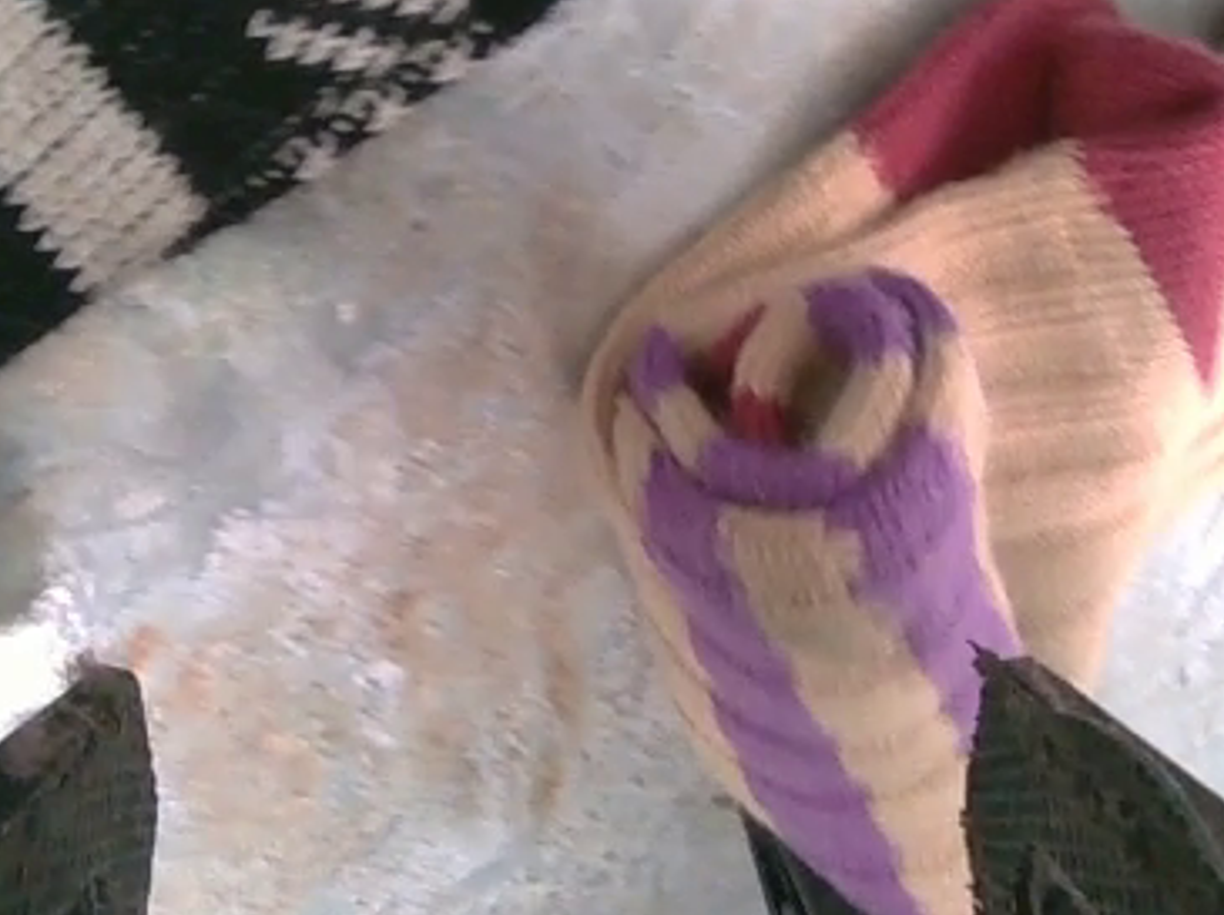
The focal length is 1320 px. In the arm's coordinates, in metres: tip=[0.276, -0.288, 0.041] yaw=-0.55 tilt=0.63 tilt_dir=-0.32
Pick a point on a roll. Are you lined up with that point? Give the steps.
Roll: pixel (816, 544)
Where the gripper would land if it went straight down: (348, 536)
Gap right in the image ≈ 0.027 m
Gap up in the image ≈ 0.005 m
Image right, in the arm's axes = (cos(yaw), sin(yaw)) = (cos(-0.55), sin(-0.55)) = (0.853, -0.523)
Image up, in the arm's axes = (-sin(yaw), cos(yaw)) = (0.523, 0.853)
Move = gap right × image right + gap up × image up = 0.027 × (0.853, -0.523) + 0.005 × (0.523, 0.853) = (0.026, -0.010) m
New position = tip + move = (0.276, -0.288) + (0.026, -0.010) = (0.302, -0.298) m
Length of the move = √(0.026² + (-0.010)²) = 0.028 m
Lined up (within 0.02 m)? 0.028 ≥ 0.02, so no
